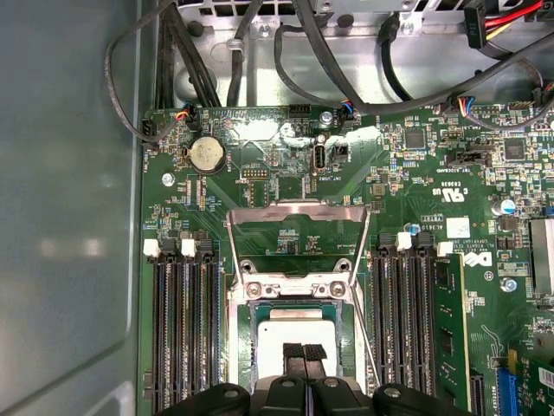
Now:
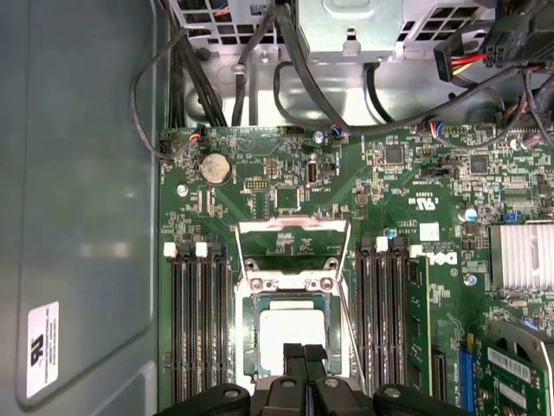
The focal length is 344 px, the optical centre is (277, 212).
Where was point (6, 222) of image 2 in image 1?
out of view
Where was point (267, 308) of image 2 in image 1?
[267, 318]
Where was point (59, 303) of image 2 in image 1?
out of view
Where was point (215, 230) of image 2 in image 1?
[206, 226]
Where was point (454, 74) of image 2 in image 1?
[487, 38]
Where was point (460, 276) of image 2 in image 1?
[497, 281]
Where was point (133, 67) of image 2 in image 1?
[110, 31]
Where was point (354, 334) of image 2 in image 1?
[371, 349]
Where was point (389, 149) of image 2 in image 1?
[408, 132]
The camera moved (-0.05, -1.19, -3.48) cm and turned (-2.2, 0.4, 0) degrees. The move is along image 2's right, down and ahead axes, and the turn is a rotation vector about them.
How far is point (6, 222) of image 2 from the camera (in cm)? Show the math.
In image 1: out of view, so can't triangulate
Depth ≈ 11.0 cm
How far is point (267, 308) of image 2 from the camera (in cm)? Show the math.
In image 1: (267, 318)
Lens distortion: small
With the camera's turn undone = (267, 318) rotated by (2.2, -0.4, 0) degrees = (265, 304)
Parallax in y = 304 − 308 = -4 px, too small to triangulate
Depth ≈ 22.5 cm
